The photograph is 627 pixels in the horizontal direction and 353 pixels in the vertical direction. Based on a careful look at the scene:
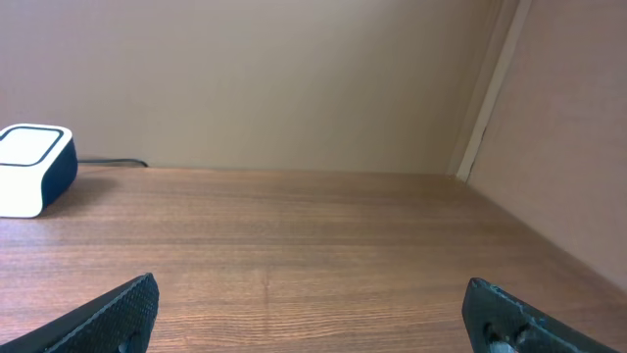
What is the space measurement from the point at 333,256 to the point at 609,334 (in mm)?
321

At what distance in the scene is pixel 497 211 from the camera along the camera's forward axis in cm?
60.8

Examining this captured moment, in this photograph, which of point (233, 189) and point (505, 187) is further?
point (505, 187)

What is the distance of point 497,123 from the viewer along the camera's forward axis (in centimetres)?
66.7

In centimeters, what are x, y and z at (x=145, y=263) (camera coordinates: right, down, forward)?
(-18.9, 10.0, 36.1)

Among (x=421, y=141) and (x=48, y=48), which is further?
(x=421, y=141)

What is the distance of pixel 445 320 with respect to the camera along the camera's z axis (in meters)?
0.341

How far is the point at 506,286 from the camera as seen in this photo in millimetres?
407

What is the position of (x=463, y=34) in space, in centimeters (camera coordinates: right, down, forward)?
(29.8, -27.3, 61.2)

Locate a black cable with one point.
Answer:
(107,161)

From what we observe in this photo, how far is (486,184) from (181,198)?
2.013 ft

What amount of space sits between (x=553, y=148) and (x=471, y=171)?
0.194 meters

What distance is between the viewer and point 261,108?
588mm

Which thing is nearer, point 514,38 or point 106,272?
point 106,272

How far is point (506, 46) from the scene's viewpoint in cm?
63.6

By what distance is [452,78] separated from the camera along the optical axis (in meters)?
0.647

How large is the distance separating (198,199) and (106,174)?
18.0cm

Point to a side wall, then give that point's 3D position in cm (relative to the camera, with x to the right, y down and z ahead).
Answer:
[558, 147], at (42.4, -4.8, 53.8)

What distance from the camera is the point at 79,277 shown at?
32.8cm
